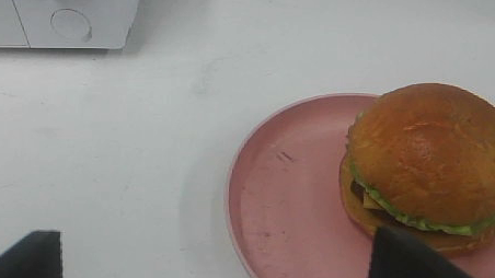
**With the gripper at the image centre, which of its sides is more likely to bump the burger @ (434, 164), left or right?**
Right

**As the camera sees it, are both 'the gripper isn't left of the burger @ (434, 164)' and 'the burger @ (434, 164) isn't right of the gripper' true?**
No

